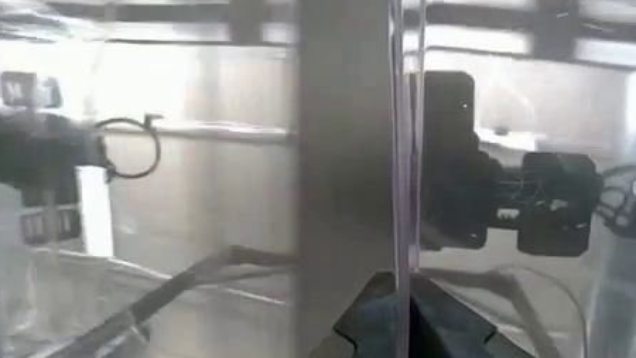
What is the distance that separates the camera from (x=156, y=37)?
185mm

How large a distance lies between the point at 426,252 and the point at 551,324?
53 millimetres

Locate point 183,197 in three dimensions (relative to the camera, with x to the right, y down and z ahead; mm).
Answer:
(-54, 8, 189)

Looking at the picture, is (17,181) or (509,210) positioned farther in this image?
(17,181)

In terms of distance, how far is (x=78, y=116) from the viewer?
0.642 ft

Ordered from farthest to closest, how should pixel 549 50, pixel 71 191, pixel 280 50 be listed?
pixel 71 191, pixel 280 50, pixel 549 50

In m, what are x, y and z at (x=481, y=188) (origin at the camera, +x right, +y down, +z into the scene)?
(0.058, 0.004, 0.160)

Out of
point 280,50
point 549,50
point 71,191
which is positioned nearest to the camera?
point 549,50

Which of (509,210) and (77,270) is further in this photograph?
(77,270)

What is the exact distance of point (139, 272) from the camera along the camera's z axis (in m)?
0.198

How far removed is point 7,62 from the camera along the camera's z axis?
0.199 metres

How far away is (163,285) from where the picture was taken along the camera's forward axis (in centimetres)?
19.6

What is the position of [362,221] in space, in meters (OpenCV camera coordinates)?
(0.017, 0.016, 0.172)

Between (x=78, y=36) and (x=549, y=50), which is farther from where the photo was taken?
(x=78, y=36)

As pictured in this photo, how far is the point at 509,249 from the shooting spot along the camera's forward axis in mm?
159

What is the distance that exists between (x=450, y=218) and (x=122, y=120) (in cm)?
13.4

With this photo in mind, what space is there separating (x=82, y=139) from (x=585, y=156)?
0.632 feet

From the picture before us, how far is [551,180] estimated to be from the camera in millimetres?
153

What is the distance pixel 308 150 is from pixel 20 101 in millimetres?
123

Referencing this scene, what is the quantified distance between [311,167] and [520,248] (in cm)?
8.2

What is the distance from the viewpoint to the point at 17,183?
0.204 m

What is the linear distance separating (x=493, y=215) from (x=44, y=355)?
8.06 inches

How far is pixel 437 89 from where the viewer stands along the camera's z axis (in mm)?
160
